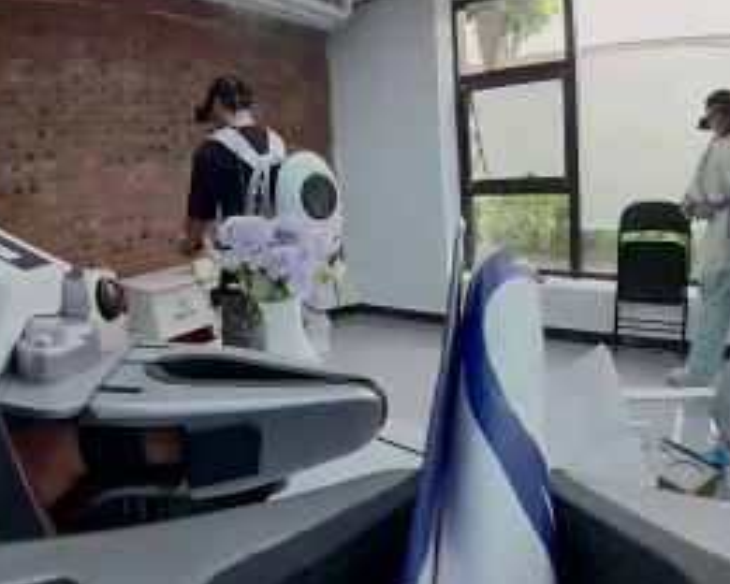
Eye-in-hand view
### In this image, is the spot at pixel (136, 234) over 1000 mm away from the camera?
Yep.

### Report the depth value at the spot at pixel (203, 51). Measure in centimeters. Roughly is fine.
279 cm.

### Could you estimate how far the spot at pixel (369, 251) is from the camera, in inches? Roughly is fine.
147 in.

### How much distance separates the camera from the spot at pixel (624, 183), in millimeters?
2447 mm.

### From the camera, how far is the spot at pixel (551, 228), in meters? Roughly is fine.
2.89 m.

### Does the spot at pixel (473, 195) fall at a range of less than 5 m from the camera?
Yep.

